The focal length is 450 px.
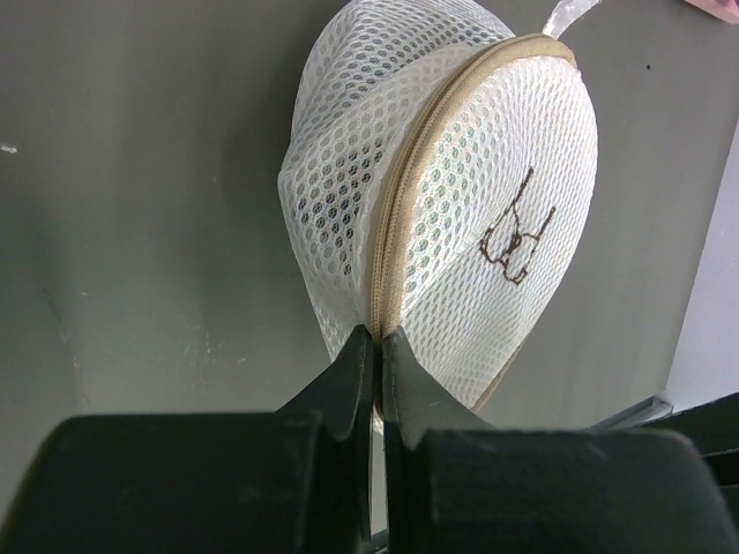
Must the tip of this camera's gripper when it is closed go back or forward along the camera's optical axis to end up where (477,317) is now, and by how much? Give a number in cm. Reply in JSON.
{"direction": "forward", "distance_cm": 3.4}

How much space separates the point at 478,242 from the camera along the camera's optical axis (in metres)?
0.166

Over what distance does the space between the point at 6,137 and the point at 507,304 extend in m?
0.191

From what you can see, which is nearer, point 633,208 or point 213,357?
point 213,357

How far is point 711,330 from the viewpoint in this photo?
0.675 meters

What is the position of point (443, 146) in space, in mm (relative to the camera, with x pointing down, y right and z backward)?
(-39, 20, -132)

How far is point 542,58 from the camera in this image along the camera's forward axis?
15.8 cm

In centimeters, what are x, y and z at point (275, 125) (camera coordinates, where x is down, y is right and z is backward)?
(-6.7, -4.4, -19.7)

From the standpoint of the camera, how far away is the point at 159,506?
3.0 centimetres

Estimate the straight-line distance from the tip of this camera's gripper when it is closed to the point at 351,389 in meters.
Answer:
0.059

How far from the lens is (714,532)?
0.095 ft

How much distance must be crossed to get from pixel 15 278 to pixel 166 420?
0.158 m

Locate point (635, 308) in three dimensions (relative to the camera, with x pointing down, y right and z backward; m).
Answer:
(0.037, 0.309, -0.531)

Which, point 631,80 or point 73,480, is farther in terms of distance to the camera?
point 631,80

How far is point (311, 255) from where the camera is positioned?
0.467ft

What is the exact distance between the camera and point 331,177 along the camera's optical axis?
0.138 m

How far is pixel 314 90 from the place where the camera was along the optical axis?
17.0cm

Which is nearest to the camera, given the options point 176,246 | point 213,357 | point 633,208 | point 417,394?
point 417,394

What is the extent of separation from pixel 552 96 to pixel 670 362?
66.4 centimetres

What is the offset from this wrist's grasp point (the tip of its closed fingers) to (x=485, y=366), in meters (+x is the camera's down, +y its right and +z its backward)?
(0.020, 0.048, -0.050)

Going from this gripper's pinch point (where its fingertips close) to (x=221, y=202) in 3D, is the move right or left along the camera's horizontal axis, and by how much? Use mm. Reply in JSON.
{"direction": "left", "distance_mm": 66}

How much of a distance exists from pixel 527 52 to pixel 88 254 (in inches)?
6.70

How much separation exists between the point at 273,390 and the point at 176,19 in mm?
167

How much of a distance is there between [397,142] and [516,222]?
2.86 inches

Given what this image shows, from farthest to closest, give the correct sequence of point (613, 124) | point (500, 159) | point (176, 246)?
point (613, 124) > point (176, 246) > point (500, 159)

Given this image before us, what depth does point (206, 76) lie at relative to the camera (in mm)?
174

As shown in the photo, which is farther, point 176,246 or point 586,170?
point 586,170
